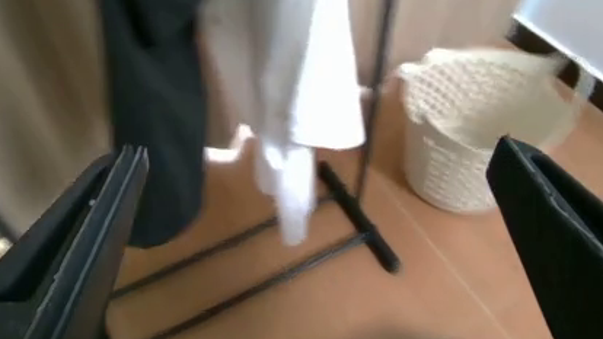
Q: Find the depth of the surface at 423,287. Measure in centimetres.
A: roughly 121.3 cm
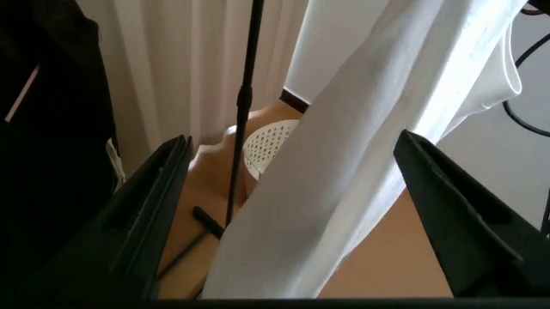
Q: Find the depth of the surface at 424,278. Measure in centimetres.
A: roughly 119.6 cm
